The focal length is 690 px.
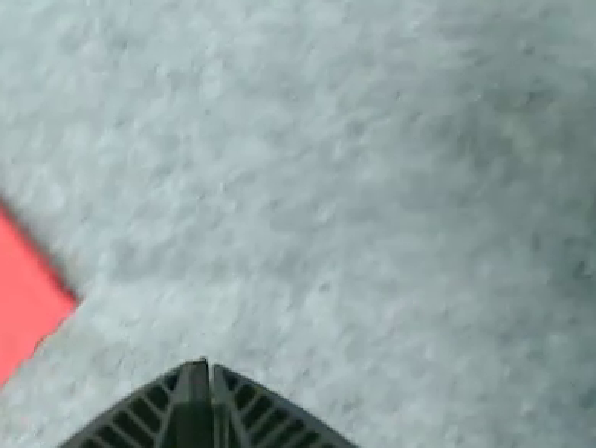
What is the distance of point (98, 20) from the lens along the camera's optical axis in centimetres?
31.1

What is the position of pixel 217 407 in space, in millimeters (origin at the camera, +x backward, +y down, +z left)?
(-118, 32, 14)

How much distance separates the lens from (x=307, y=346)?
287 mm

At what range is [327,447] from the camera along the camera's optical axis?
103mm

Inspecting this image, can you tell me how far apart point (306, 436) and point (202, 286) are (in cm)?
19.1

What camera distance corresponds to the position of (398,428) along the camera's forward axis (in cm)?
28.1

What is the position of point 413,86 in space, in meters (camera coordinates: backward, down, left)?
(-0.297, -0.057, -0.048)

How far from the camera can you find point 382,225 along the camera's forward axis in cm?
29.0

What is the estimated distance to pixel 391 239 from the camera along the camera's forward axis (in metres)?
0.289

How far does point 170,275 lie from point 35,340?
2.53 inches

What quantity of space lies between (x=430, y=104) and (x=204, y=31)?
0.103 m

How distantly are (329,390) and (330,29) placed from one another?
15.3 cm

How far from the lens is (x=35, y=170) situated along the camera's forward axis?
0.305 m

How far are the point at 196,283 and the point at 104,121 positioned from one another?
0.084m

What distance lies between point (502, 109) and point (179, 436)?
22.2 cm

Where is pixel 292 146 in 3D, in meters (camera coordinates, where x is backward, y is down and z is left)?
(-0.297, -0.033, 0.002)

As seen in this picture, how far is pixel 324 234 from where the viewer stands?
0.955ft

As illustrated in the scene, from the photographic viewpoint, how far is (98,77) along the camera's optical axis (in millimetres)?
308
